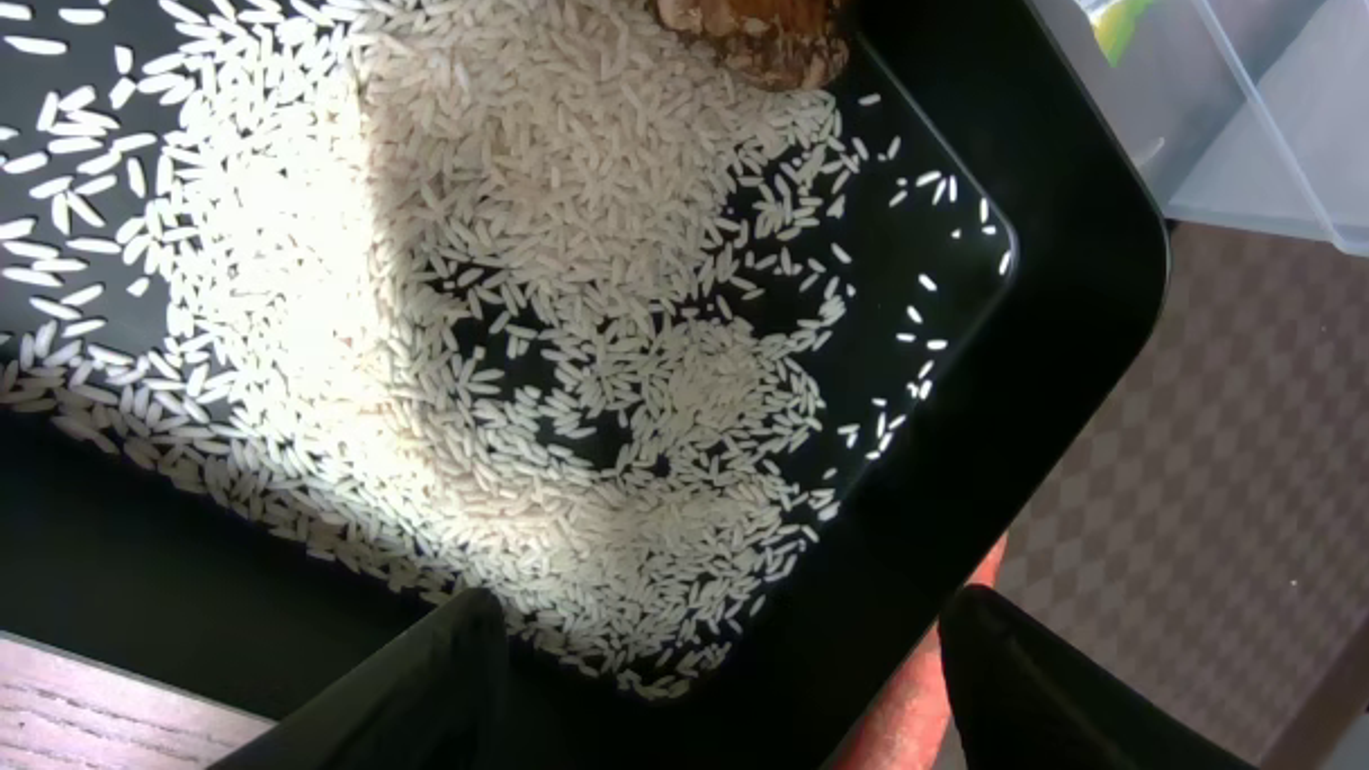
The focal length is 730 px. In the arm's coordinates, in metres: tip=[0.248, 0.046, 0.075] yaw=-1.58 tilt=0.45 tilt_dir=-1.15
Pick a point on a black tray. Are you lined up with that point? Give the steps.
Black tray: pixel (147, 586)
Spot straight below the gripper: (575, 421)
Offset right in the image ≈ -0.079 m
Offset up in the image ≈ -0.012 m
Image right, in the arm's axes = (cos(yaw), sin(yaw)) = (cos(-1.58), sin(-1.58)) = (-0.009, -1.000)
Image up, in the arm's axes = (-sin(yaw), cos(yaw)) = (1.000, -0.009)
Move = offset right × image right + offset up × image up = -0.079 × (-0.009, -1.000) + (-0.012) × (1.000, -0.009) = (-0.011, 0.079) m
New position = tip + move = (0.248, 0.046) + (-0.011, 0.079) = (0.237, 0.125) m
Length of the move = √((-0.011)² + 0.079²) = 0.080 m
Lined up (within 0.02 m)? 0.080 ≥ 0.02, so no
